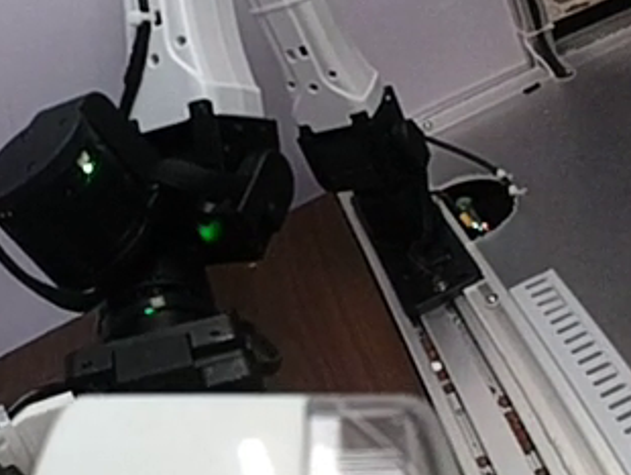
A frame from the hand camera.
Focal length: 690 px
- The spot at <310, 359> further away than the spot at <88, 133>?
A. Yes B. No
- A
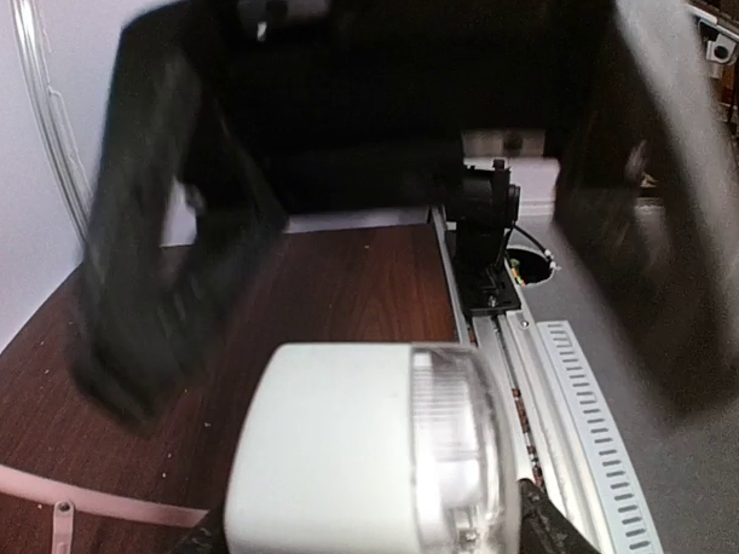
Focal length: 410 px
- The spot at <592, 357> further away than the spot at <163, 59>?
A. Yes B. No
- A
